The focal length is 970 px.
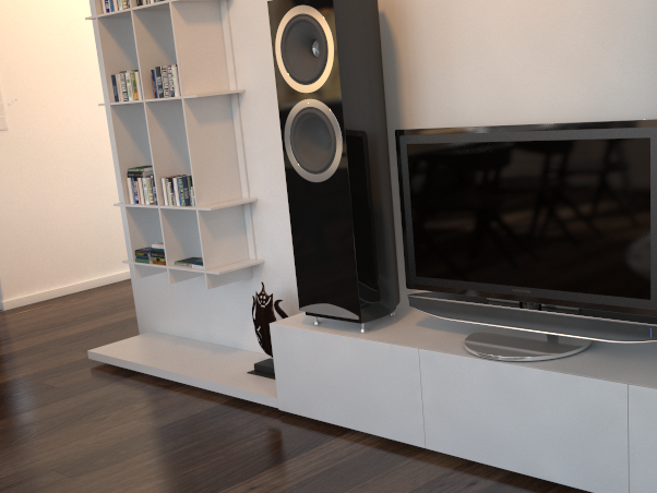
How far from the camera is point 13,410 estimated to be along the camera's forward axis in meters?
3.57

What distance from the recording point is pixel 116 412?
344cm

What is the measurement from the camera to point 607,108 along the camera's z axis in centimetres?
260

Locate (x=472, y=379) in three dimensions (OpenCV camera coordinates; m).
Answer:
(0.39, 0.36, 2.62)

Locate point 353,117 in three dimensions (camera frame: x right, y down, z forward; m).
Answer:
(0.07, -0.37, 2.84)

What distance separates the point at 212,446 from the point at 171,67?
1.40 metres

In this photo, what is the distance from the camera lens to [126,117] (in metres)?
3.88

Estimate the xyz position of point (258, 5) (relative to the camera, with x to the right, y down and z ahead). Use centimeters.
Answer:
(-25, -83, 346)

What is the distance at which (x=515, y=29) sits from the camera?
2749 mm

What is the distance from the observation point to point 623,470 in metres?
2.33

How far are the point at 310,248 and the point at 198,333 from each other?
49.1 inches

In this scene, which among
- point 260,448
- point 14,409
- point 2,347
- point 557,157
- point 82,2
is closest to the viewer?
point 557,157

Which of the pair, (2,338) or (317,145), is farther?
(2,338)

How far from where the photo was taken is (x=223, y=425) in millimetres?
3199

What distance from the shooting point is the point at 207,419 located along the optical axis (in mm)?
3280

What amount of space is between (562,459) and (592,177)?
719 mm

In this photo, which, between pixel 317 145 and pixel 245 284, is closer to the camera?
pixel 317 145

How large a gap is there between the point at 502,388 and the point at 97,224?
3.76m

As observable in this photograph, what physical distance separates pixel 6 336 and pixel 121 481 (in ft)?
7.25

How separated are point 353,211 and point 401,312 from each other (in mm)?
470

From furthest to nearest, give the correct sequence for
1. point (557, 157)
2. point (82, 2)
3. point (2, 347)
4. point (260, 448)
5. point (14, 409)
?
point (82, 2), point (2, 347), point (14, 409), point (260, 448), point (557, 157)

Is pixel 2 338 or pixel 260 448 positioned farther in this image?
pixel 2 338

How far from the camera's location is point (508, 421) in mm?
2560
